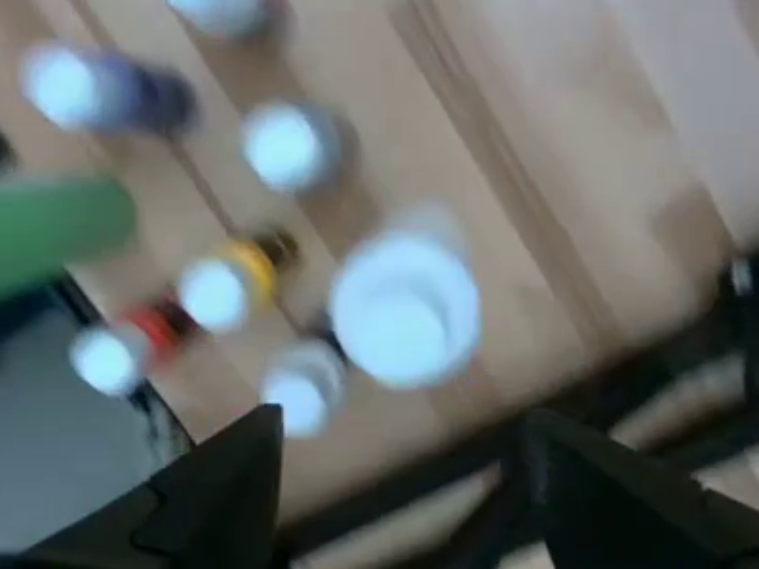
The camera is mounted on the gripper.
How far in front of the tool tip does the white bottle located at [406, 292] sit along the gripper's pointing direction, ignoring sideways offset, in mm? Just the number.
80

